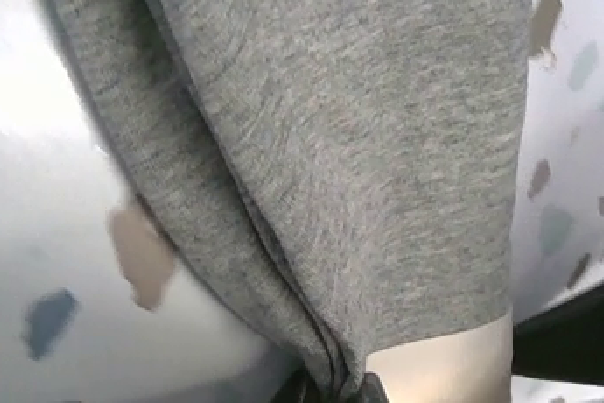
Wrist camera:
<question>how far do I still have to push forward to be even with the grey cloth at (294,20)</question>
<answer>0.020 metres</answer>
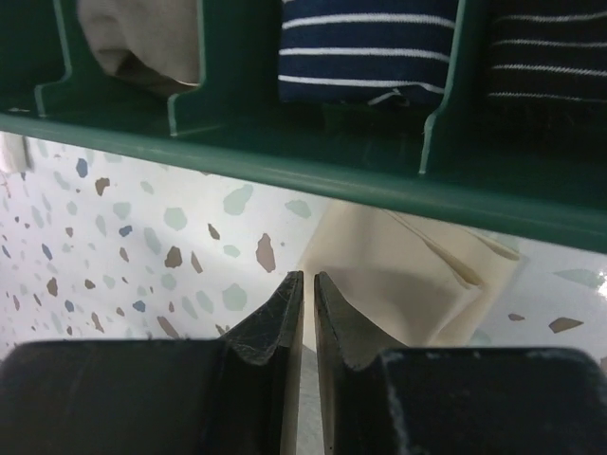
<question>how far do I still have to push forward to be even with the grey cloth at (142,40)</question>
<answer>0.020 metres</answer>
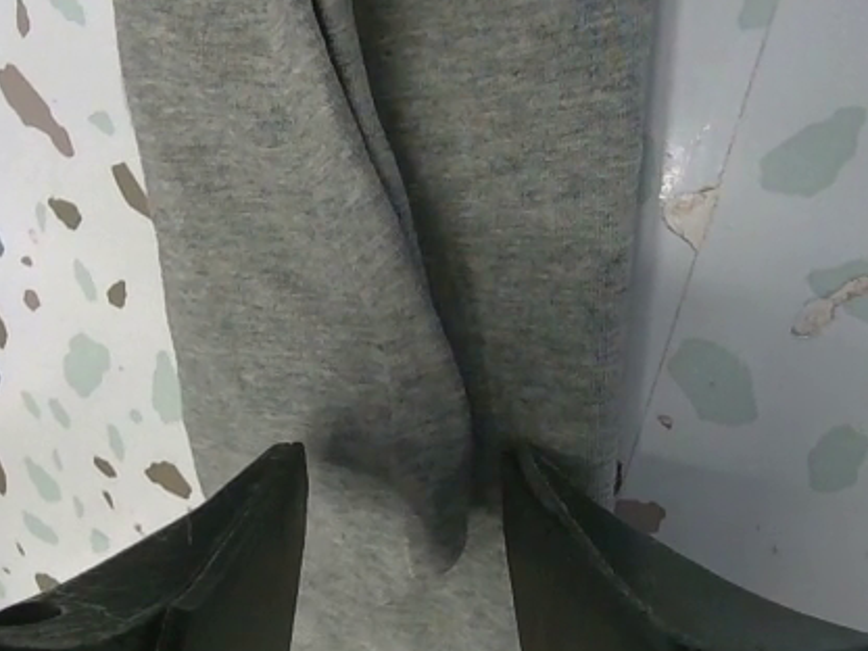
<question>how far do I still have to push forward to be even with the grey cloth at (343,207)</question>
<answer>0.024 metres</answer>
